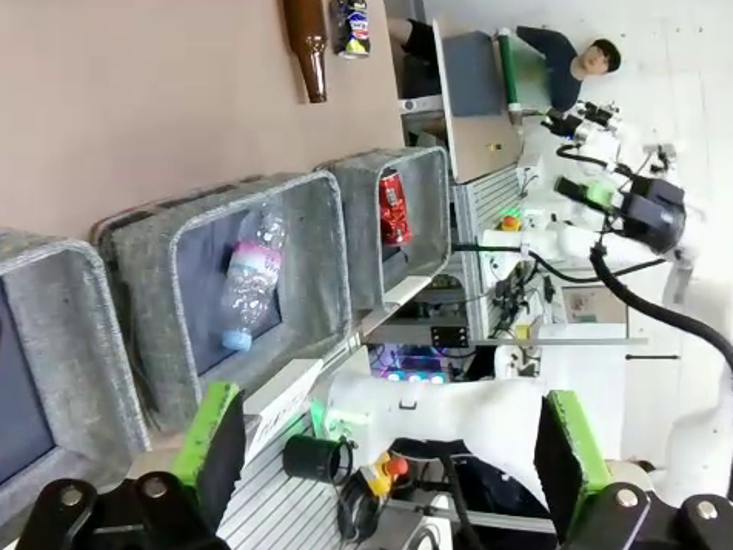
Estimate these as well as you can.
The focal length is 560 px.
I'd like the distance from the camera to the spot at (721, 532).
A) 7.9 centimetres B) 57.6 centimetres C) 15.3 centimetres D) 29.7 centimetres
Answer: A
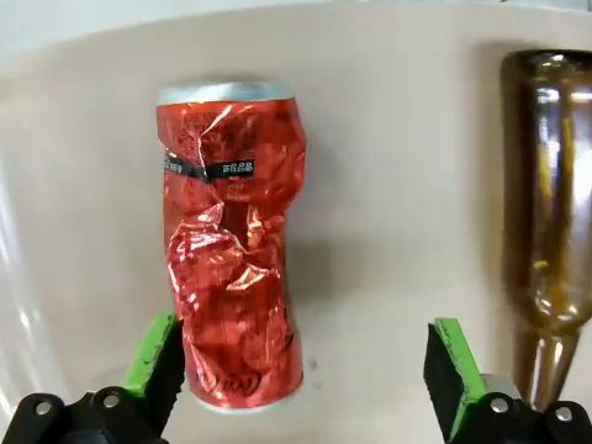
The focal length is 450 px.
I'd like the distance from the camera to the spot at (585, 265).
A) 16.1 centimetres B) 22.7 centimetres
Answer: A
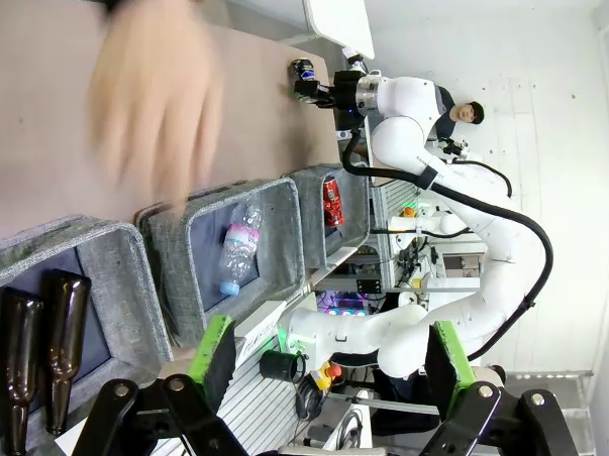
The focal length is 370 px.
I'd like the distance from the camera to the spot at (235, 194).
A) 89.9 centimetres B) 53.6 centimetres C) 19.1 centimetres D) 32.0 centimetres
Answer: B
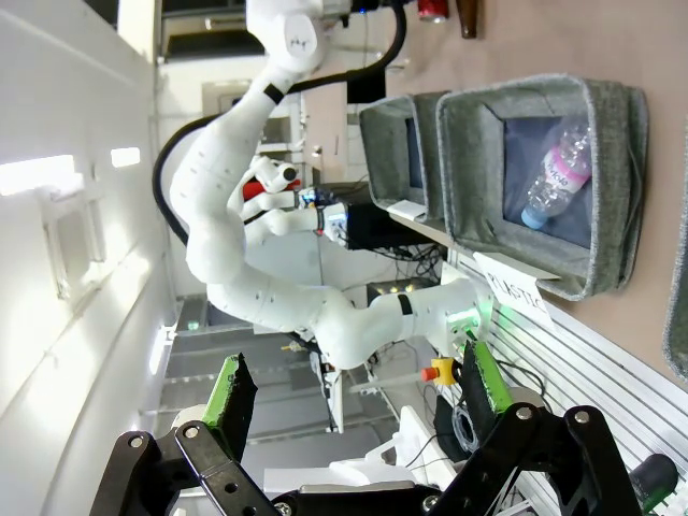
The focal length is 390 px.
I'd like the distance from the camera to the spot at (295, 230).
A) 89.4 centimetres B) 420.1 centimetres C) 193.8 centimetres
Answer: C
